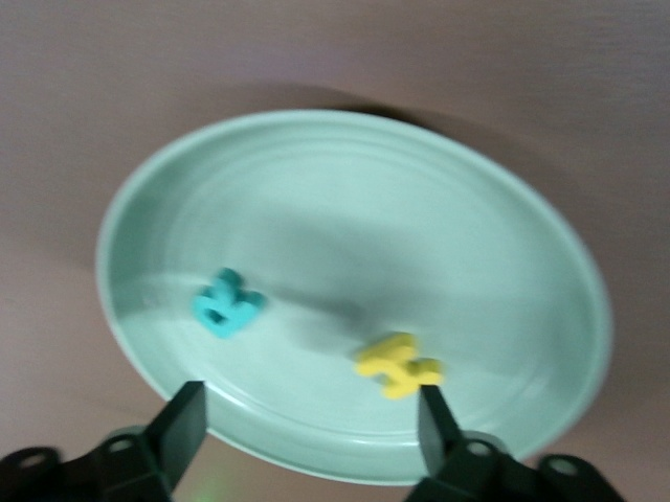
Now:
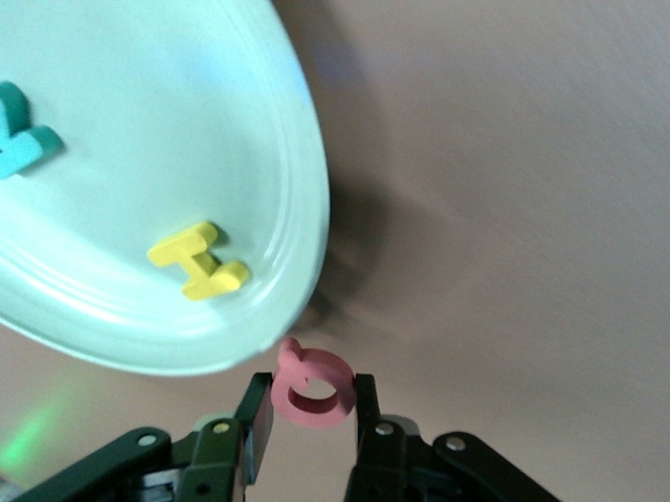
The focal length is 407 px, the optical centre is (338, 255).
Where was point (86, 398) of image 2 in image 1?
[253, 486]
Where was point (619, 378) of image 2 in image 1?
out of view
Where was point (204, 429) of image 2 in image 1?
on the gripper
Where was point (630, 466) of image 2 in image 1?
out of view
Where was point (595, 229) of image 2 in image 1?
out of view
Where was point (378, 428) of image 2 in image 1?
on the gripper
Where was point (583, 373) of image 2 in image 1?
out of view
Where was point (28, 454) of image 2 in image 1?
out of view
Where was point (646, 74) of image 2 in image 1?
out of view
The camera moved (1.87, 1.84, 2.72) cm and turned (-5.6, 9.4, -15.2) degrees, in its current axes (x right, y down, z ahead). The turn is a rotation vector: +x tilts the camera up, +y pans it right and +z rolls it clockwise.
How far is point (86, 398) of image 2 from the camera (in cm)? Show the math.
Same point in image 1: (253, 486)
Lens distortion: small
With the camera's turn undone = (253, 486) rotated by (5.6, -9.4, 15.2) degrees = (132, 409)
Disparity in x = 132 − 86 = 46 px
Pixels from centre = 132 − 338 = -206 px
Depth = (focal length × move right − pixels from centre × move ahead) ÷ disparity = (407 × 1.87 − (-206) × 2.72) ÷ 46 = (761.09 − (-560.32)) ÷ 46 = 1321.41 ÷ 46 = 28.7 cm
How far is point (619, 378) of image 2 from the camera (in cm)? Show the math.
Same point in image 1: out of view, so can't triangulate
Estimated depth ≈ 16.6 cm
